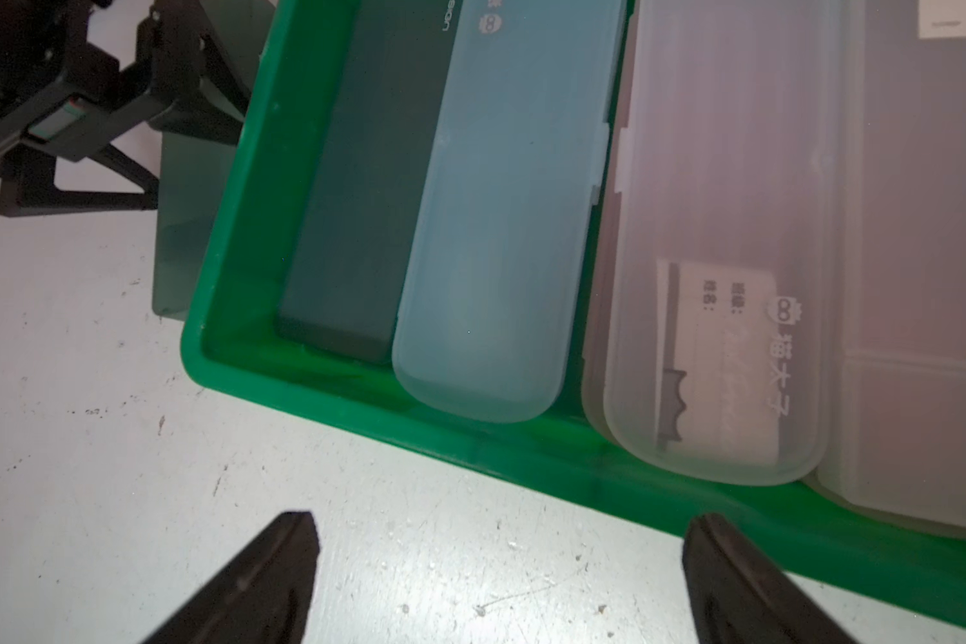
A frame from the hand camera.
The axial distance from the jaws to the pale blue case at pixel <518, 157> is 0.138 metres.
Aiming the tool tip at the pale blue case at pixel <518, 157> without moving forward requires 0.001 metres to the right and 0.052 metres up.
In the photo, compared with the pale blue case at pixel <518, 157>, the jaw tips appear lower.
